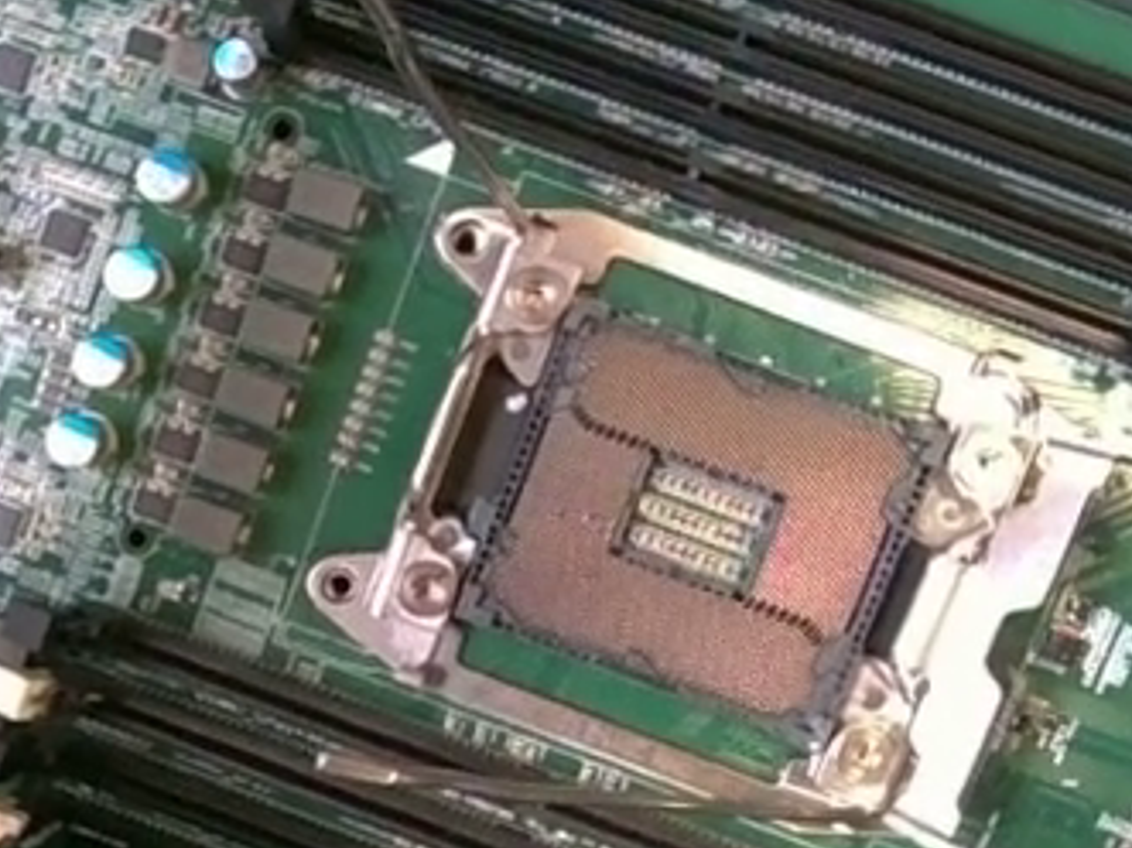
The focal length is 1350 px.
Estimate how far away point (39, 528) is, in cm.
21.2
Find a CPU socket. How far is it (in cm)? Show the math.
Position in the image: (702, 507)
Endpoints: (437, 424), (993, 635)
Apparent size = sqrt((993 - 437)^2 + (635 - 424)^2) = 595 px
True size ≈ 8.6 cm
Distance from the camera = focal length * true size / apparent size = 1350 * 8.6 / 595 = 19.5 cm
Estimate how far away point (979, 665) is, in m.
0.190
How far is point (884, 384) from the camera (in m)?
0.200
